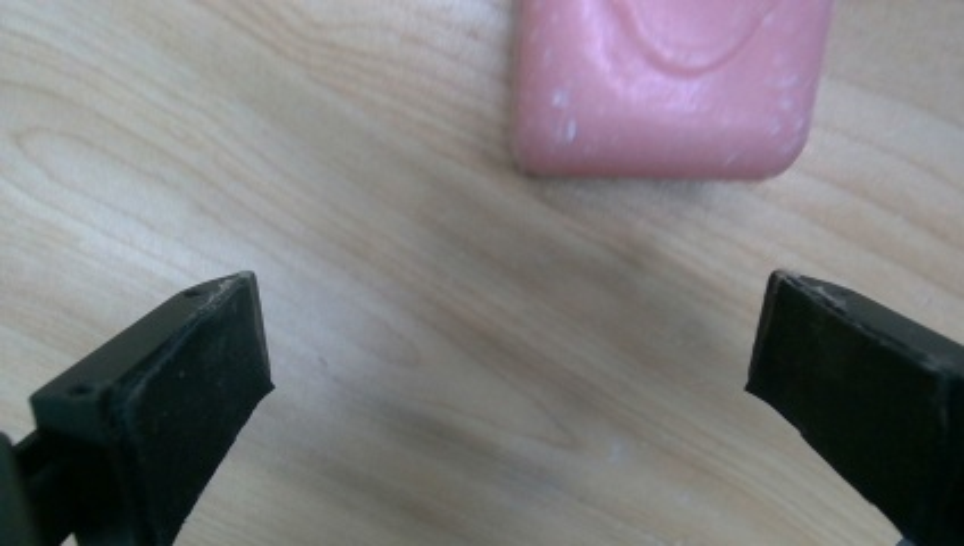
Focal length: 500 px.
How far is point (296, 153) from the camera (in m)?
0.112
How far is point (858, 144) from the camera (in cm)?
11.1
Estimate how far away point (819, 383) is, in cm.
7.4
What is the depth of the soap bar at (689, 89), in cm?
8.4
